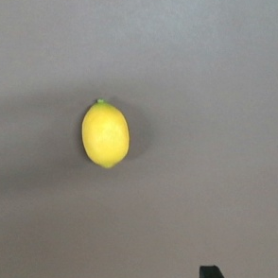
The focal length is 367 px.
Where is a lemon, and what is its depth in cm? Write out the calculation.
Pixel: (106, 134)
Edge pixels: (105, 100), (105, 167)
Size in pixels = 167 - 100 = 67 px
Actual size ≈ 9.1 cm
Depth = focal length * actual size / size in pixels = 367 * 9.1 / 67 = 49.8 cm
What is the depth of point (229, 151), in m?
0.54
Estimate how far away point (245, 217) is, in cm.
57.1
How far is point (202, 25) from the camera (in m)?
0.50
